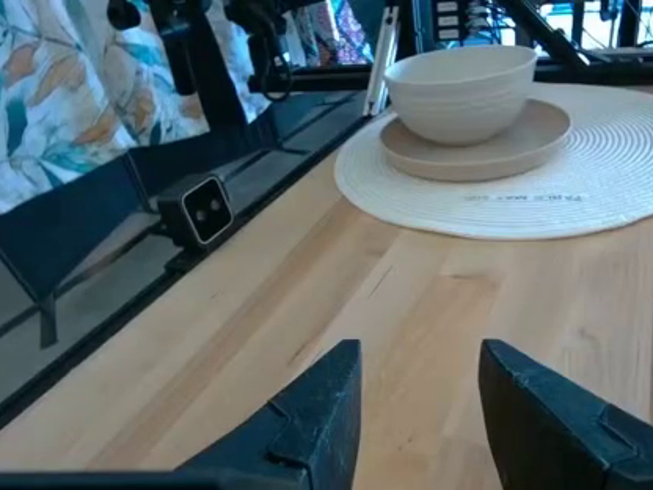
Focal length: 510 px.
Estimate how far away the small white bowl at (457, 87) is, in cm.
45.3
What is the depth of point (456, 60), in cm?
51.3
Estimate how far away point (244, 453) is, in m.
0.061
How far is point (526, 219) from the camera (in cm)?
38.2
